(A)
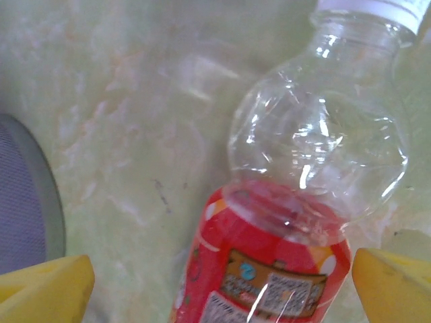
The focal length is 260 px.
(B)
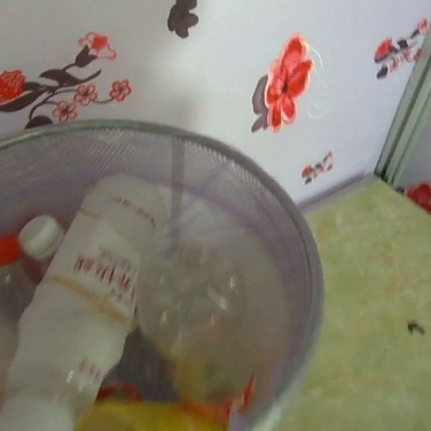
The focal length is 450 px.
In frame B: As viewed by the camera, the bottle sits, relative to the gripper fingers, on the left.
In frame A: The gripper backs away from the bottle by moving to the left.
